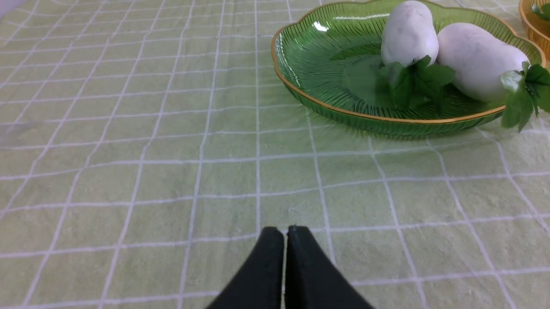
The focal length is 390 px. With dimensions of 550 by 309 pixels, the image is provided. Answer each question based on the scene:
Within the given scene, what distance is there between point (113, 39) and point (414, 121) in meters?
0.408

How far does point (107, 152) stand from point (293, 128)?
0.166 m

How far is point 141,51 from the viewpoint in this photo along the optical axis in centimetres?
48.4

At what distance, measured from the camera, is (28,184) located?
1.039ft

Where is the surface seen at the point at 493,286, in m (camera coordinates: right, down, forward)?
(0.129, 0.076, 0.232)

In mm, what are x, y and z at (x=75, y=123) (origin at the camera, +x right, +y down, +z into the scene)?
(-195, -35, 378)

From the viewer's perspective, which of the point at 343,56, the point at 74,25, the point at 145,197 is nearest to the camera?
the point at 145,197

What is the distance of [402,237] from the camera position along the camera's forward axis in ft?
0.855

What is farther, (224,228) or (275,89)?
(275,89)

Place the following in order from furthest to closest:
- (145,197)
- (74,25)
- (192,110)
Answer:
1. (74,25)
2. (192,110)
3. (145,197)

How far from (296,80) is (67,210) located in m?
0.235

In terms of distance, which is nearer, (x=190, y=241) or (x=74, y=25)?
(x=190, y=241)

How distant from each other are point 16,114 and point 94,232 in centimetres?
20.2

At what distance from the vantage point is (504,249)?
0.251m

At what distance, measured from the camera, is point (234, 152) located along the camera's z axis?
0.333 m

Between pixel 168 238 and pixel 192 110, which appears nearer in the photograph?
pixel 168 238

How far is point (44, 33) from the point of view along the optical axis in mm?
537

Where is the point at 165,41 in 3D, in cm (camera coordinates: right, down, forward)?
(-14.3, -15.2, 50.0)

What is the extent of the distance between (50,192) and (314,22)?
313 mm

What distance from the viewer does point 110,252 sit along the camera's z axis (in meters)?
0.264

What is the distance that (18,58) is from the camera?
48.6 centimetres

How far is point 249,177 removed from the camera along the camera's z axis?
31.0 centimetres

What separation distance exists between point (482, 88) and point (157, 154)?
0.282 m
